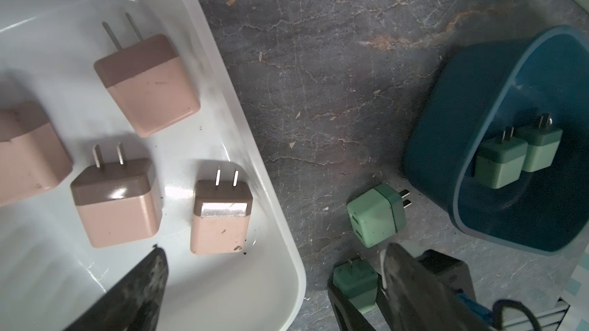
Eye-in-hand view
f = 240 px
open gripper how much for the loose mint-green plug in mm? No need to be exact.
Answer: around 54 mm
